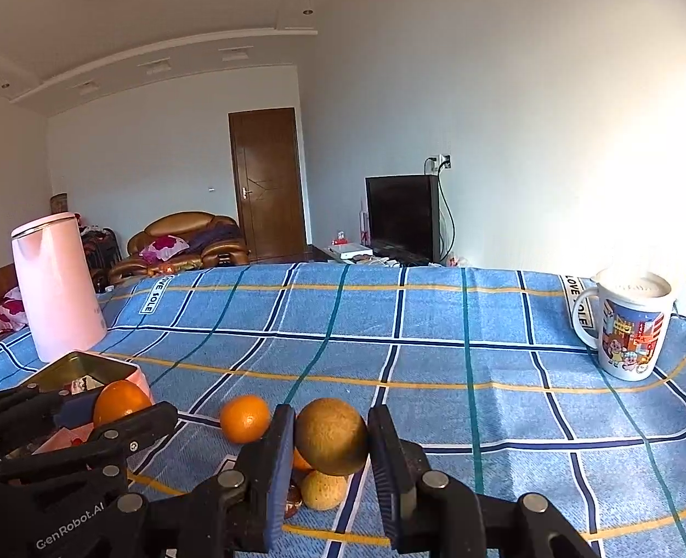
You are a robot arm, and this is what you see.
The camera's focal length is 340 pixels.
> Camera-wise, the spot at <393, 122> or the spot at <598, 291>, which is closer?
the spot at <598, 291>
> How far away does the spot at <56, 249> sit from the point where this was shot?
36 centimeters
> Distance from the spot at <330, 169> to the spot at <363, 100>?
111 centimeters
> Relative to the camera, is the spot at <57, 349> nearer than the spot at <93, 161>? (yes/no)
yes
> Has the spot at <330, 169> got more than 170 centimeters of space between it and the camera? (yes/no)
yes
